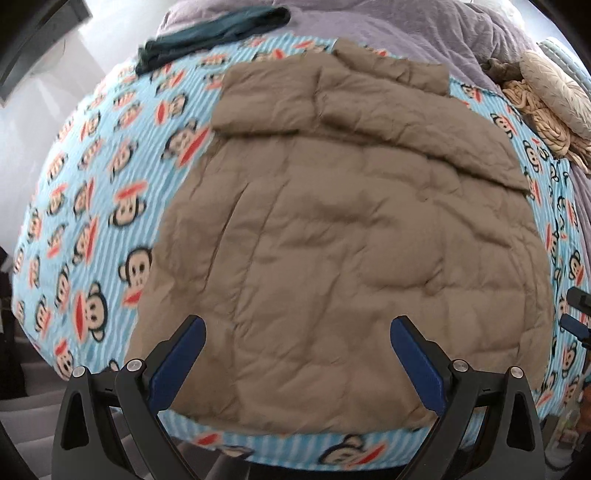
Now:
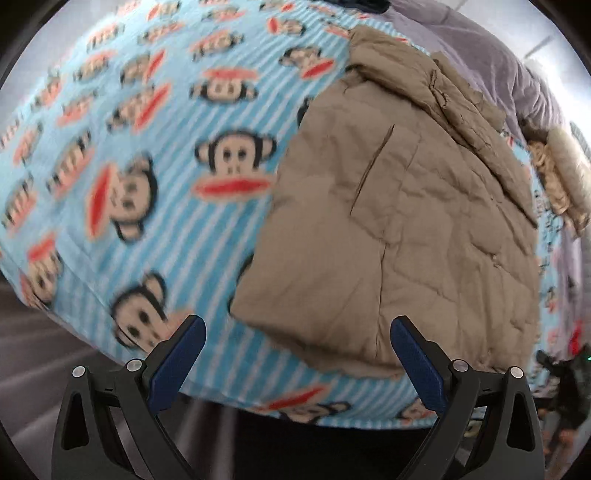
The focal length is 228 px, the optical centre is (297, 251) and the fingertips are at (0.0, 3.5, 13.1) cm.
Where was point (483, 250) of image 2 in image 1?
[396, 286]
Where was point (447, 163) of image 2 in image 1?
[316, 197]
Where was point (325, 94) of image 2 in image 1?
[180, 188]
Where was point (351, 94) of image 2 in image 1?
[208, 169]
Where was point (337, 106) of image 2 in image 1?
[178, 205]
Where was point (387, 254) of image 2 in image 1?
[236, 334]
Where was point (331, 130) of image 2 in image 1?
[173, 233]
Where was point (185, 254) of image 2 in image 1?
[124, 346]
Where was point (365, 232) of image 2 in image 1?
[214, 316]
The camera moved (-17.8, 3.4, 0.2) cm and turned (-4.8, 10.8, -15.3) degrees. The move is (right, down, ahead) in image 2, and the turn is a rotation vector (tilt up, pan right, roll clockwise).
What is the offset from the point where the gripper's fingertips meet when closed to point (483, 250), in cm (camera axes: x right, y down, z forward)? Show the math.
In image 1: (396, 286)
Lens distortion: too large to triangulate
Depth by eye ≈ 20.4 cm
Right of the camera ≈ 22.2 cm
Down from the camera ≈ -0.2 cm
From the fingertips = (right, down, depth) - fingertips = (22.2, -0.2, 20.4) - (0.0, 3.5, 13.1) = (22.2, -3.7, 7.3) cm
Between the fingers? no
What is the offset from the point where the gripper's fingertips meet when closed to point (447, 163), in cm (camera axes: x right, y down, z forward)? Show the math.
In image 1: (316, 197)
Lens distortion: too large to triangulate
Depth by eye ≈ 21.0 cm
Right of the camera ≈ 17.7 cm
Down from the camera ≈ -10.4 cm
From the fingertips = (right, down, depth) - fingertips = (17.7, -10.4, 21.0) - (0.0, 3.5, 13.1) = (17.7, -13.9, 7.9) cm
Between the fingers? no
